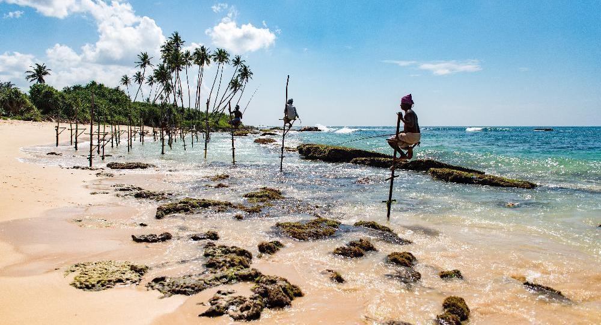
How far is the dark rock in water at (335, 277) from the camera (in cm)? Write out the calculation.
Endpoints: (325, 269), (343, 283)
Real span ≈ 40.0 cm
Span in pixels = √((343 - 325)² + (283 - 269)²) = 23 px
Focal length ≈ 320 px
Depth = focal length · real span / span in pixels = 320 · 40.0 / 23 = 556.5 cm
